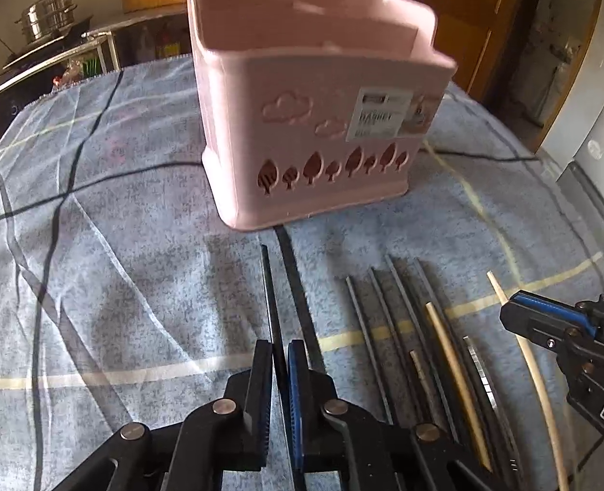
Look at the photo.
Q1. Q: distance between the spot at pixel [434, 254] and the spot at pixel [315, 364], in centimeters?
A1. Going straight from the spot at pixel [434, 254] to the spot at pixel [315, 364] covers 11.0 centimetres.

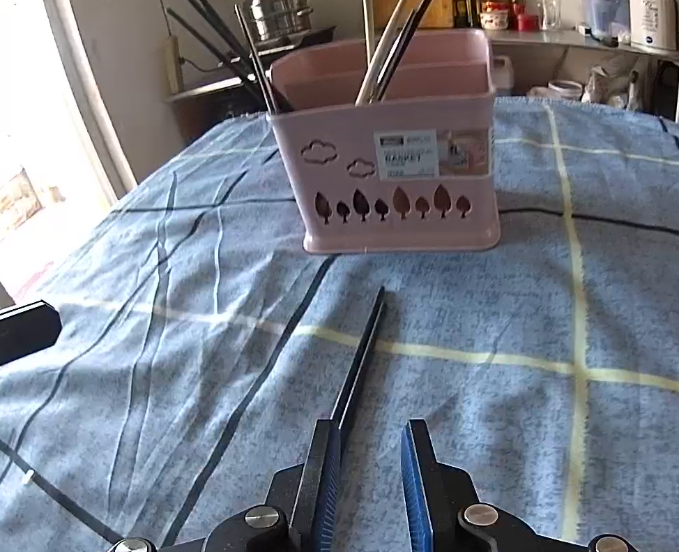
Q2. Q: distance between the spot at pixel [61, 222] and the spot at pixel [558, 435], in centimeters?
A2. Going straight from the spot at pixel [61, 222] to the spot at pixel [558, 435] covers 349.7 centimetres.

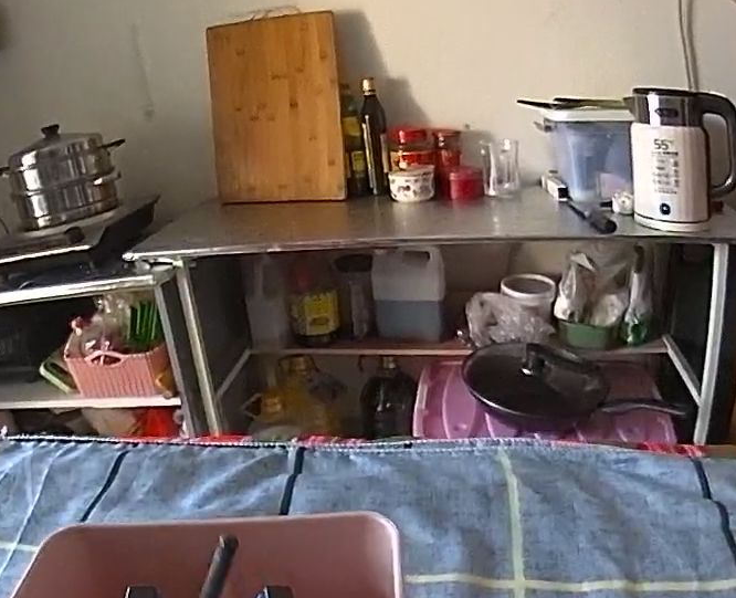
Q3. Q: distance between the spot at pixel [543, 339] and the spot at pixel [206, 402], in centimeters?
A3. Going straight from the spot at pixel [543, 339] to the spot at pixel [206, 402] covers 73.8 centimetres.

